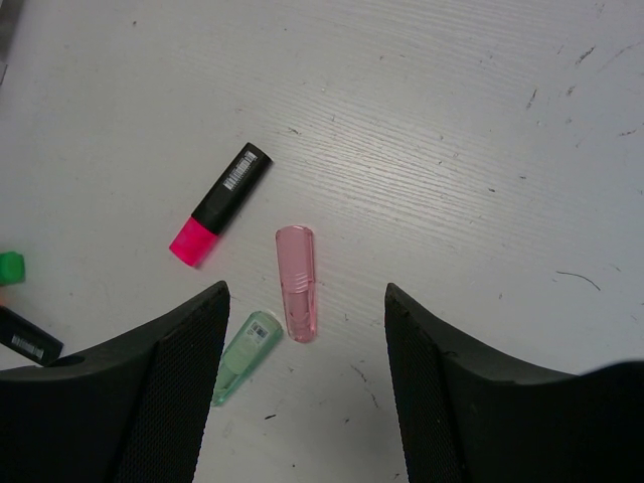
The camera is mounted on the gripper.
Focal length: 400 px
What is the real-world size of the pink-ended highlighter @ <195, 240> at its longest?
4.1 in or so.
Can you estimate how wide the pink-ended highlighter @ <195, 240> actually is?
Best guess: 1.0 in.
Camera-to-pink-ended highlighter @ <195, 240> range?
Roughly 11.9 in from the viewpoint.
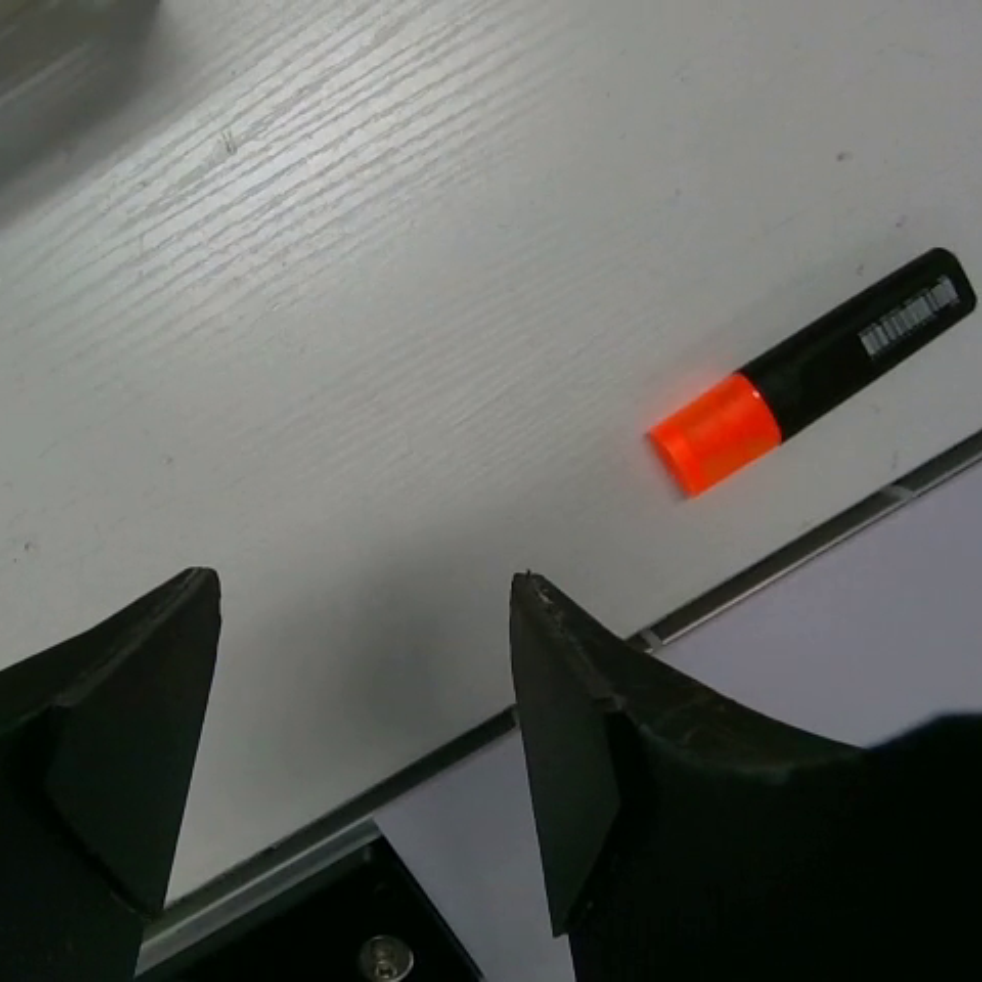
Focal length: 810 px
What is the real-world size of the orange-ended highlighter at its longest?
4.2 in or so.
Can you estimate how wide the orange-ended highlighter actually is?
Best guess: 1.0 in.
Camera-to-orange-ended highlighter range?
Roughly 9.5 in from the viewpoint.
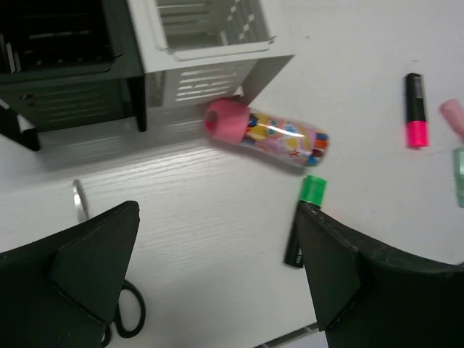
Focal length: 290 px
Can you estimate how wide the pink round cap @ <228, 117> actually is?
Best guess: 1.8 in.
Camera-to-white container range?
Roughly 7.3 in from the viewpoint.
